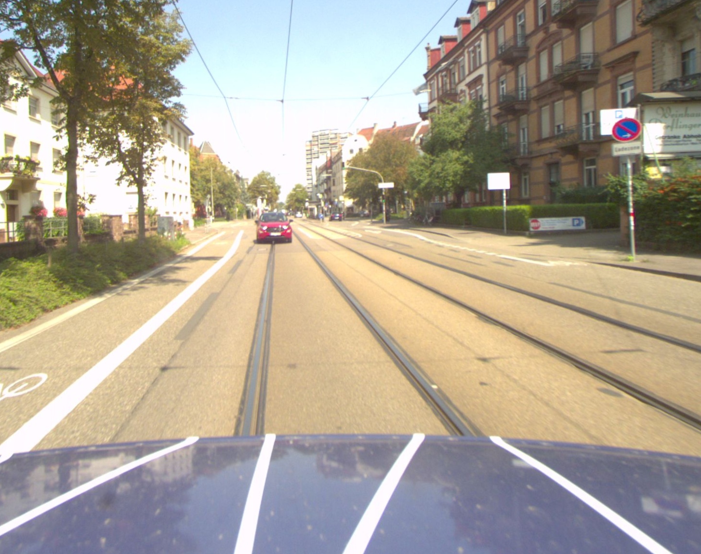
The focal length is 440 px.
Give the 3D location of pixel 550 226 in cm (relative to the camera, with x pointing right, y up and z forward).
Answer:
(857, 242, 2140)

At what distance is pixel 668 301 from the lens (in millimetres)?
8918

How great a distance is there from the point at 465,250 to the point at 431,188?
13.5m

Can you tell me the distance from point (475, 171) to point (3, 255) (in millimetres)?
26075

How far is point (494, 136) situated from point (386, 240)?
39.2 ft

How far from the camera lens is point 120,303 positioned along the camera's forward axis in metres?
8.19

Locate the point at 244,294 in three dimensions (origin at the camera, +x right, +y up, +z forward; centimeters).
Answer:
(-225, -35, 894)

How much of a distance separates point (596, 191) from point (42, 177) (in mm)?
31759

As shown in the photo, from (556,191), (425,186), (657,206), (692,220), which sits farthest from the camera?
(425,186)

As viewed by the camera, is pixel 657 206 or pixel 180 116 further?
pixel 180 116

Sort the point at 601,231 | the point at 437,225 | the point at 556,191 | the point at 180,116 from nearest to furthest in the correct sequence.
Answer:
the point at 180,116 → the point at 601,231 → the point at 556,191 → the point at 437,225

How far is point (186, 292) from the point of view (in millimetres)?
9146

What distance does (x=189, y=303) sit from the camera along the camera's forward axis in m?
8.08

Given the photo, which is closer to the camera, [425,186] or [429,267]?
[429,267]

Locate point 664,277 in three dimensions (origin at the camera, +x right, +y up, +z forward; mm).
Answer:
(6655, 107, 11163)

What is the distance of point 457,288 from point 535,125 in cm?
2444

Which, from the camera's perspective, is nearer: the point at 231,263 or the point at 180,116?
the point at 231,263

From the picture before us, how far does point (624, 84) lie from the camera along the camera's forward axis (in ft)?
76.1

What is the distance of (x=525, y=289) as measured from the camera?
995cm

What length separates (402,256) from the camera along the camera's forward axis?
1646 cm

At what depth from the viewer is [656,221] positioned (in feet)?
46.8

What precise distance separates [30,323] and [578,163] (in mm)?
27795

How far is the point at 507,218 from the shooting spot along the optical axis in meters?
23.0
